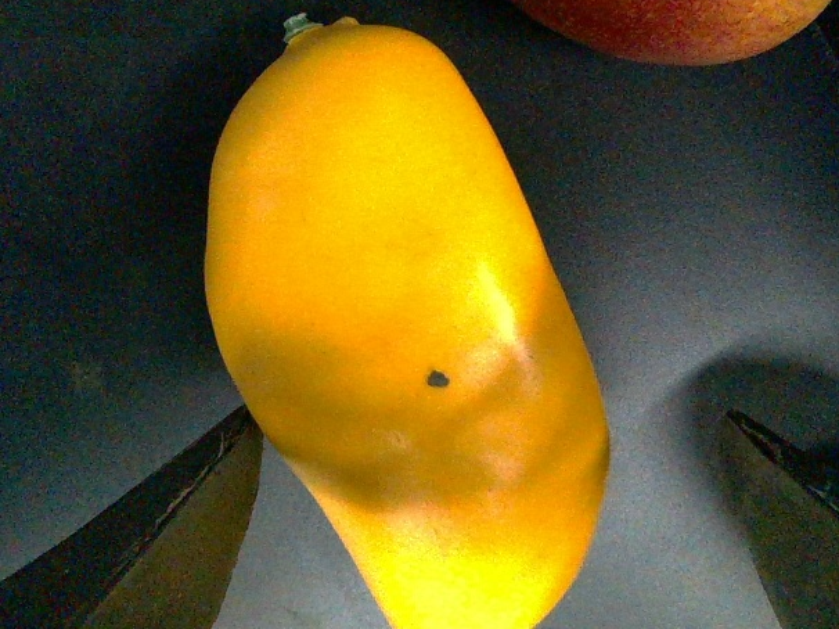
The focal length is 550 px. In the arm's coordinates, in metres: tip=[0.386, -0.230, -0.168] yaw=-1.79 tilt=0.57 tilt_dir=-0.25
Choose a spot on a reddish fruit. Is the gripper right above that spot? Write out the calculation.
Reddish fruit: at (665, 0)
Going straight down, the gripper lands at: (486, 426)
Gap right in the picture ≈ 0.026 m
Gap up in the picture ≈ 0.071 m
Picture right, in the arm's axes = (cos(yaw), sin(yaw)) = (cos(-1.79), sin(-1.79)) = (-0.217, -0.976)
Picture up, in the arm's axes = (-sin(yaw), cos(yaw)) = (0.976, -0.217)
Move = gap right × picture right + gap up × picture up = 0.026 × (-0.217, -0.976) + 0.071 × (0.976, -0.217) = (0.064, -0.041) m
Goal = tip + move = (0.386, -0.230) + (0.064, -0.041) = (0.450, -0.271) m
Length of the move = √(0.064² + (-0.041)²) = 0.076 m
Lined up (within 0.02 m)? 0.076 ≥ 0.02, so no
